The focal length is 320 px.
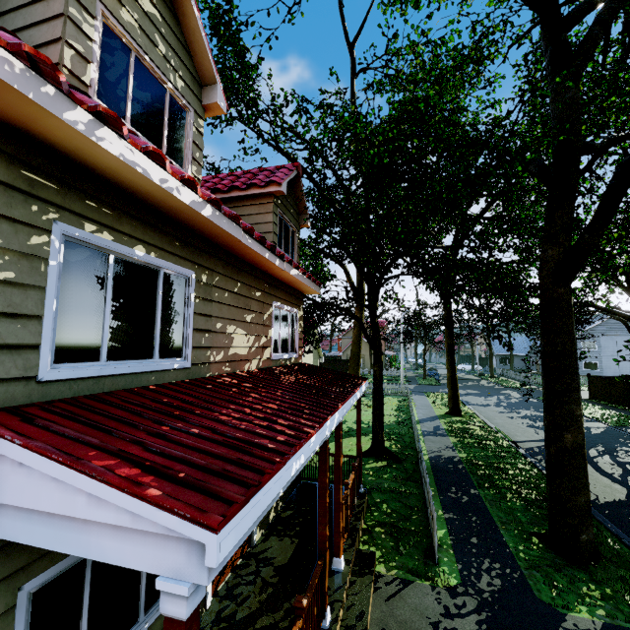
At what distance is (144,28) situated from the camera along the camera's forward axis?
3.81m

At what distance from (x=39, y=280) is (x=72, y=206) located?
0.77m

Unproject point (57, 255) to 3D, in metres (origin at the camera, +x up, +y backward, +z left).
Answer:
(0.53, -2.80, 2.29)

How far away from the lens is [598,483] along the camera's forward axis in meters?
10.9

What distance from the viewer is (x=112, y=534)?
5.85ft

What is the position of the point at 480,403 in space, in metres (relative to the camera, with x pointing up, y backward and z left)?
(-7.45, -26.62, -14.02)

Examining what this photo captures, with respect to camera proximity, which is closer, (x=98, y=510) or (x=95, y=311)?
(x=98, y=510)

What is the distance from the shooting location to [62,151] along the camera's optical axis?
2775 millimetres

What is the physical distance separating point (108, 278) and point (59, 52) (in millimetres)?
2057

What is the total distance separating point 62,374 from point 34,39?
316cm

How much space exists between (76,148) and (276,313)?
5.50 meters

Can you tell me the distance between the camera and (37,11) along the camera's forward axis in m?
3.01

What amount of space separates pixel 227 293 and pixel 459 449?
1330 centimetres

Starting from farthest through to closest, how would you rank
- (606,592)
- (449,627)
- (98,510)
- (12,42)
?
(606,592) → (449,627) → (12,42) → (98,510)

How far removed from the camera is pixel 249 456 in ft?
8.21

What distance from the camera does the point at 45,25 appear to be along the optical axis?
2.97 m

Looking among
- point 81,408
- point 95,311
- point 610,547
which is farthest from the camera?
point 610,547

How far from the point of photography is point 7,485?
1994 mm

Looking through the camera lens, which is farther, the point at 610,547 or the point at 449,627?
the point at 610,547

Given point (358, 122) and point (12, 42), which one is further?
point (358, 122)

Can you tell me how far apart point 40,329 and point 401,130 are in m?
10.4

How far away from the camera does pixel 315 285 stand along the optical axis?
31.5 ft

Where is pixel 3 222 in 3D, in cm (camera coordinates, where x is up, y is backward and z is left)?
(71, -243, 241)
